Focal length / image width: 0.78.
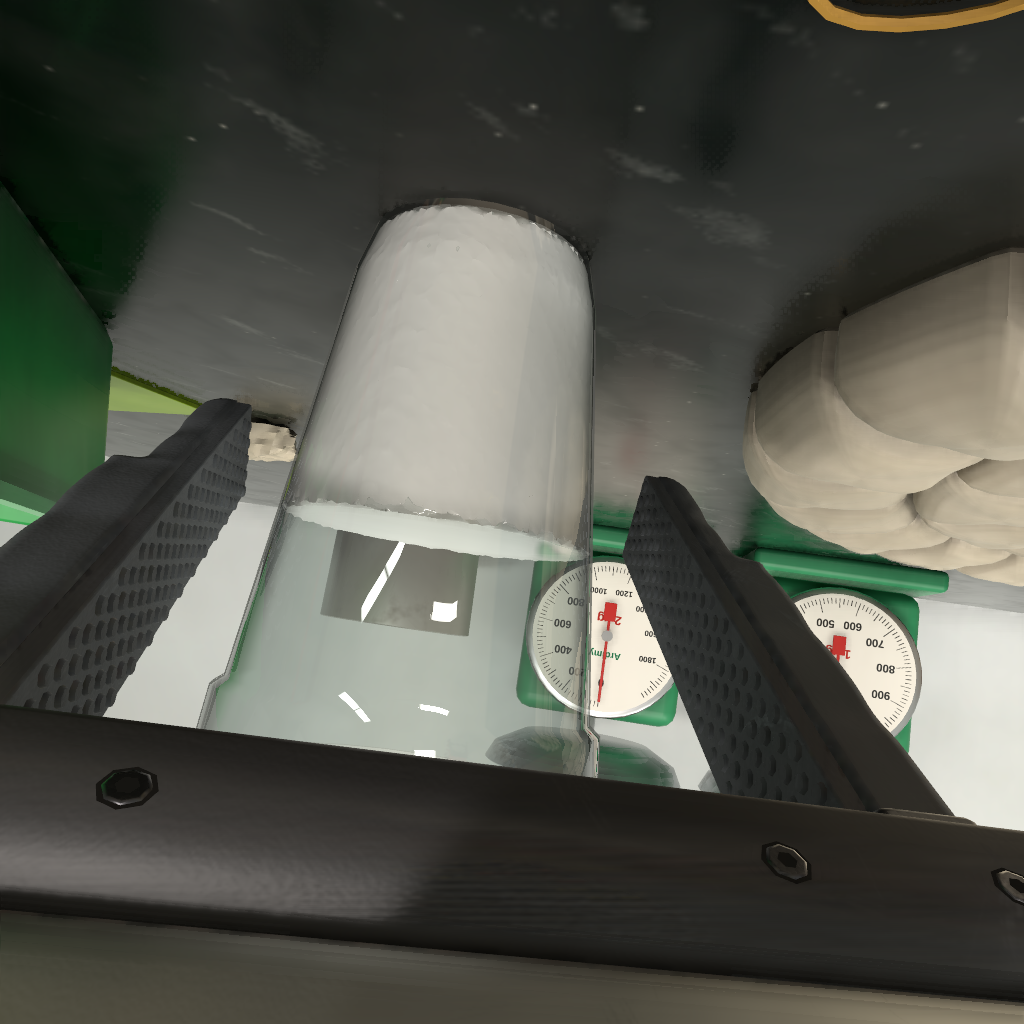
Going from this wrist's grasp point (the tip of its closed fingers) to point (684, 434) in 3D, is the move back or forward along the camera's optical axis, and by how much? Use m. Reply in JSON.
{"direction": "forward", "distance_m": 0.118}

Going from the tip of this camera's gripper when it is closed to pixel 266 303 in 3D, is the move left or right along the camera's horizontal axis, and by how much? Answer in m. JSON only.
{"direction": "left", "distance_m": 0.059}

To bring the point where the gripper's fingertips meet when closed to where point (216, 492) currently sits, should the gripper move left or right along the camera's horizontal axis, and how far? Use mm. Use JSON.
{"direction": "left", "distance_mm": 47}

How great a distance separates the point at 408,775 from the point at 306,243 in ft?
0.54

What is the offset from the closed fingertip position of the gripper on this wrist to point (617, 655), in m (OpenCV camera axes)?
(0.094, 0.113, 0.391)

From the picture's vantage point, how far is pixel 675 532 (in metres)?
0.18

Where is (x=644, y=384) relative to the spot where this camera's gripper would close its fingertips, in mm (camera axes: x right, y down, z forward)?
(61, -35, 64)

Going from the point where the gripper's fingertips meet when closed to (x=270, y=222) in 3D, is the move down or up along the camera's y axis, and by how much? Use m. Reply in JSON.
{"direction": "up", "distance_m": 0.062}

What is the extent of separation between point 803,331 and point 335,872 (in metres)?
0.19

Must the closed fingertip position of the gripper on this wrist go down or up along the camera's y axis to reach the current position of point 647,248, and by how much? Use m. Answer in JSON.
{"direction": "up", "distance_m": 0.051}

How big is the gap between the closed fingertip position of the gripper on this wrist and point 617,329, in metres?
0.07

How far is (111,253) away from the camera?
22.9 centimetres

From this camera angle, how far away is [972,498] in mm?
244

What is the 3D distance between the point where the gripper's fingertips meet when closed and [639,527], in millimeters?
50

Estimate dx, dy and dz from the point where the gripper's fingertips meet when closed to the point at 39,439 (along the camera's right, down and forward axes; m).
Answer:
(-0.114, -0.013, 0.017)

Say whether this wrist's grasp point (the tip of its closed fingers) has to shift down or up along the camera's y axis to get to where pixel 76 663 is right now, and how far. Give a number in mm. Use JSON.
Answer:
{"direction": "down", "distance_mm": 27}

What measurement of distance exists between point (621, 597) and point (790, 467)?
37.6cm

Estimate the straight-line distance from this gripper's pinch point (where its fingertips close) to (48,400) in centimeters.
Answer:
11.9

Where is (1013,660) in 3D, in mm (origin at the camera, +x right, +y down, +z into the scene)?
(491, 145, 795)

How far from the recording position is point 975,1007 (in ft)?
0.21
